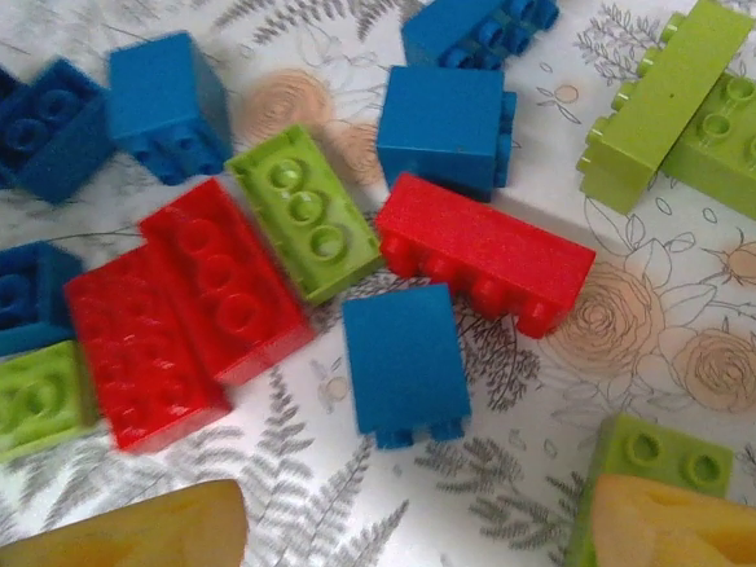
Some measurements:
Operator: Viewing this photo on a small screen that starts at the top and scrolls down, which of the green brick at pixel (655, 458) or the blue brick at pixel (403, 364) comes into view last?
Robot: the green brick
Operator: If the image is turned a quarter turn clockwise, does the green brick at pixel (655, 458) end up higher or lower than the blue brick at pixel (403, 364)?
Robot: lower
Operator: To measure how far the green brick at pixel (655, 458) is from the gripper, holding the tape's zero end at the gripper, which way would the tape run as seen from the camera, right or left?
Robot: right
